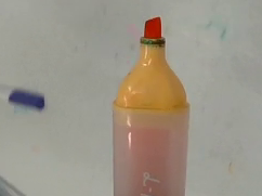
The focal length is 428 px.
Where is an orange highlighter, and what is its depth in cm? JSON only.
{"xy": [150, 150], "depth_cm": 12.8}
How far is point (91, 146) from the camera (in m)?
0.351
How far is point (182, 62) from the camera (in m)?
0.288
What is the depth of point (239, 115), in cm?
28.1
